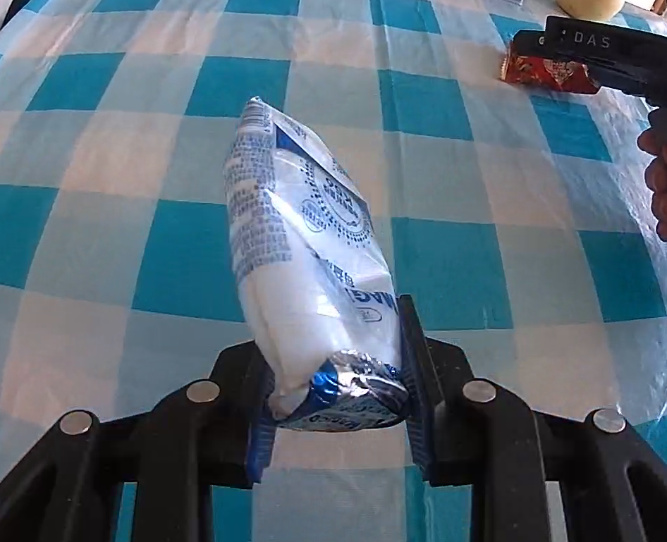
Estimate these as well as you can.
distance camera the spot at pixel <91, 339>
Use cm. Looking through the camera, the spot at pixel <91, 339> is about 15.9 centimeters away.
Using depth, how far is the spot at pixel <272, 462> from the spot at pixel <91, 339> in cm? The vector from the spot at pixel <272, 462> to the spot at pixel <91, 339> has a length of 8.8 centimeters.
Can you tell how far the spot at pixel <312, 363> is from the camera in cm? In this image, the depth of the spot at pixel <312, 363> is roughly 7.6 centimeters.
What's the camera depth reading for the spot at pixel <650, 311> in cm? In camera coordinates, the spot at pixel <650, 311> has a depth of 19.7 centimeters.
